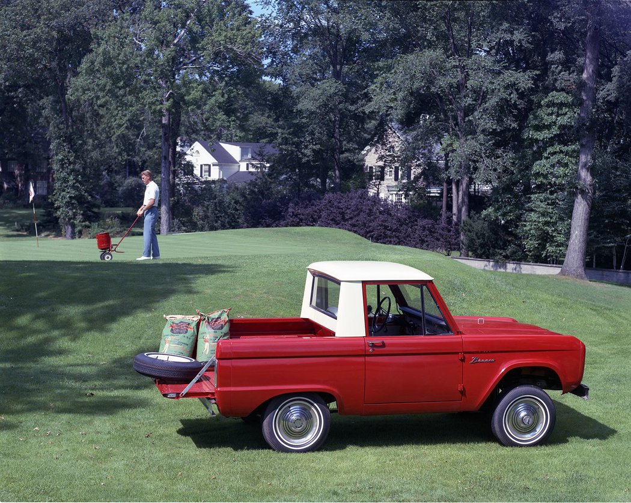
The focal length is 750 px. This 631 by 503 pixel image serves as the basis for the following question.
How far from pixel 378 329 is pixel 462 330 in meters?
0.87

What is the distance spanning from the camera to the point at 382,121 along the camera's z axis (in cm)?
5159

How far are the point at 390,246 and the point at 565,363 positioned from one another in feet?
56.0

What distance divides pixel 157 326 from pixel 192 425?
4301mm

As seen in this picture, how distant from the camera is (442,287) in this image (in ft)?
54.5

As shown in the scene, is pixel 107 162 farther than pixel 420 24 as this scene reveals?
Yes

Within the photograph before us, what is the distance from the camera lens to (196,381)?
744 centimetres

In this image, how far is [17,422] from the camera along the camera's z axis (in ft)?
26.0

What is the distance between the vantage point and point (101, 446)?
287 inches

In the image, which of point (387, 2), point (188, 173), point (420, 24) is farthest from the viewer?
point (188, 173)

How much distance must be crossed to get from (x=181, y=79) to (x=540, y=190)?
21.3m

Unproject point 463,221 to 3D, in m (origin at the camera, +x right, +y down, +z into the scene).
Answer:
(8.00, -1.61, 40.62)

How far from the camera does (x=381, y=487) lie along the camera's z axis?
6.31 meters

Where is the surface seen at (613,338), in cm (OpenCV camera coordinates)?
(592, 173, 1491)

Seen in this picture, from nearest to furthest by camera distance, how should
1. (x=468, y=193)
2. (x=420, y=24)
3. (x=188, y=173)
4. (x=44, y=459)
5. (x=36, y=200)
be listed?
(x=44, y=459), (x=420, y=24), (x=468, y=193), (x=188, y=173), (x=36, y=200)

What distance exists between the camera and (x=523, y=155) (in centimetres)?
3738

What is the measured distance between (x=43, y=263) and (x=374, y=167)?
135 ft

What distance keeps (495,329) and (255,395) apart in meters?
2.72

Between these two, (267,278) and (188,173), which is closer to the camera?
(267,278)

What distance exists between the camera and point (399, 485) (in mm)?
6363

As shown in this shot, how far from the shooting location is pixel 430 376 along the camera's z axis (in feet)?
24.4

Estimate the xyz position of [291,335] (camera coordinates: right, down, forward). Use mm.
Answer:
(-277, 953, 8523)

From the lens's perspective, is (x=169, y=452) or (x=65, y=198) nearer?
(x=169, y=452)
